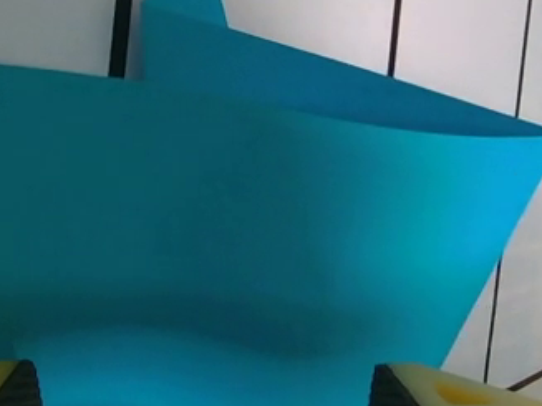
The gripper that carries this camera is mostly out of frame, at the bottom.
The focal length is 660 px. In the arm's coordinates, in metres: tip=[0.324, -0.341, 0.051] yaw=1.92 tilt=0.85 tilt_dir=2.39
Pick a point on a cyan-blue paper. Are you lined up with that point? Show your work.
Cyan-blue paper: pixel (208, 239)
Spot straight below the gripper: (107, 345)
Offset right in the picture ≈ 0.010 m
Offset up in the picture ≈ 0.020 m
Picture right, in the arm's axes = (cos(yaw), sin(yaw)) = (cos(1.92), sin(1.92)) = (-0.342, 0.940)
Picture up, in the arm's axes = (-sin(yaw), cos(yaw)) = (-0.940, -0.342)
Move = offset right * picture right + offset up * picture up = 0.010 * (-0.342, 0.940) + 0.020 * (-0.940, -0.342) = (-0.022, 0.003) m
Target = tip + move = (0.324, -0.341) + (-0.022, 0.003) = (0.302, -0.338) m
Distance to move = sqrt((-0.022)^2 + 0.003^2) = 0.022 m
Lined up (within 0.02 m)? 0.022 >= 0.02, so no
